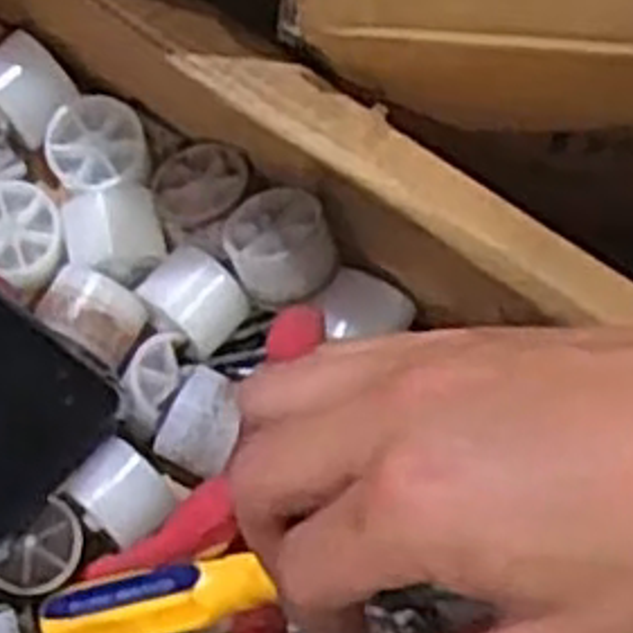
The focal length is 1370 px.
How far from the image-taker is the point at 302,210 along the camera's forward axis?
1.523 ft

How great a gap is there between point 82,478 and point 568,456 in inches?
8.16

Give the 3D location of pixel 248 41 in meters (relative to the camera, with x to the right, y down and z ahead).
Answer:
(-0.020, -0.081, 0.419)

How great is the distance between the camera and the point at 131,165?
0.500 metres

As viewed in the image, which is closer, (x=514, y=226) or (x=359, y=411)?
(x=359, y=411)

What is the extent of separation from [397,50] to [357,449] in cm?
13.8

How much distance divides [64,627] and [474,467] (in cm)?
20.6

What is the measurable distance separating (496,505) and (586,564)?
0.022 m

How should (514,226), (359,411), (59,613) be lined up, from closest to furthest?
(359,411), (514,226), (59,613)

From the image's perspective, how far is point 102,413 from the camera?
0.455 metres

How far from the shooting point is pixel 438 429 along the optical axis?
29.3cm

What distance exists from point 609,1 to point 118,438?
0.669 feet

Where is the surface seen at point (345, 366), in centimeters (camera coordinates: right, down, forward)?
(0.7, 1.2, 33.0)

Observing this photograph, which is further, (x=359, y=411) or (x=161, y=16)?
(x=161, y=16)

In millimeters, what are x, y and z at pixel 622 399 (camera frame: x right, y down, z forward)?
(65, 18, 292)

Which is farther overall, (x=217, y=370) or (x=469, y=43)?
(x=217, y=370)

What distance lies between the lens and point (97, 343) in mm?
468

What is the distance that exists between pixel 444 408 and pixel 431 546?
0.031 metres

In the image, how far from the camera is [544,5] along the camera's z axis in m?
0.382

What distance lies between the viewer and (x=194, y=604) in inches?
16.78

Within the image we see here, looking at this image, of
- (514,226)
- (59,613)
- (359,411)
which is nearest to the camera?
(359,411)

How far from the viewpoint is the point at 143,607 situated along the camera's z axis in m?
0.430

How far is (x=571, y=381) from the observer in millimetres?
298
